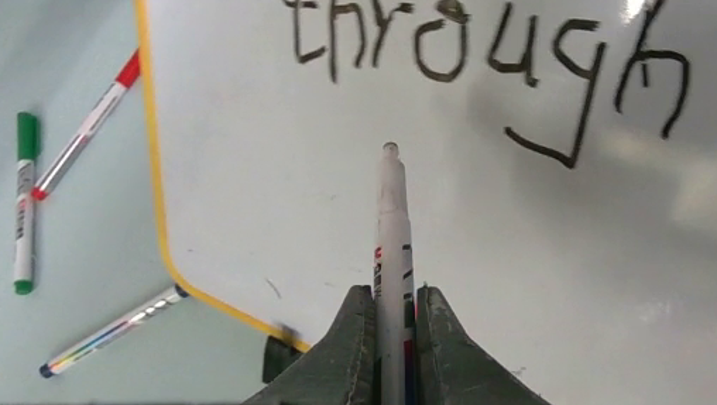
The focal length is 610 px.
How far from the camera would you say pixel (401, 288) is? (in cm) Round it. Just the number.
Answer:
13
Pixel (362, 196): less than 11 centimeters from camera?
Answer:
no
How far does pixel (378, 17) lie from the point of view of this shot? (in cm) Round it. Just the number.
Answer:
22
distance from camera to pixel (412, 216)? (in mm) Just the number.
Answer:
251
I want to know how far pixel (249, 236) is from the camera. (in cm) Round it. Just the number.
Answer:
31
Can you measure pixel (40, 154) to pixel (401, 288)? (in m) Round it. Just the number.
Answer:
0.41
